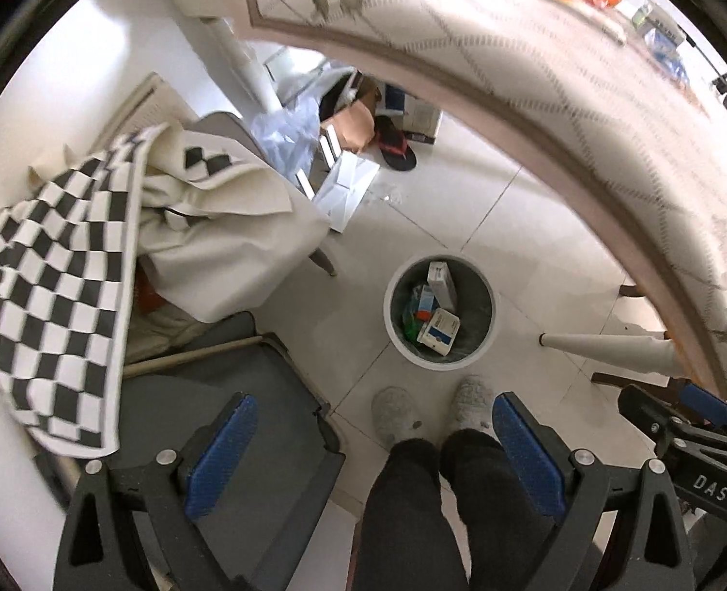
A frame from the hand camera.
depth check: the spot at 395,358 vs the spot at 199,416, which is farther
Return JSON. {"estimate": "spot at 395,358"}
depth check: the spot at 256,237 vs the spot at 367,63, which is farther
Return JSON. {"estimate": "spot at 256,237"}
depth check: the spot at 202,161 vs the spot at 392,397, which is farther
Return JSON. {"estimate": "spot at 392,397"}
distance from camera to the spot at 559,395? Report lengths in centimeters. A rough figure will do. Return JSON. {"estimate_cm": 80}
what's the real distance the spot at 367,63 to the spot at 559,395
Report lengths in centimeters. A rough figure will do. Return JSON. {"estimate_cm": 103}
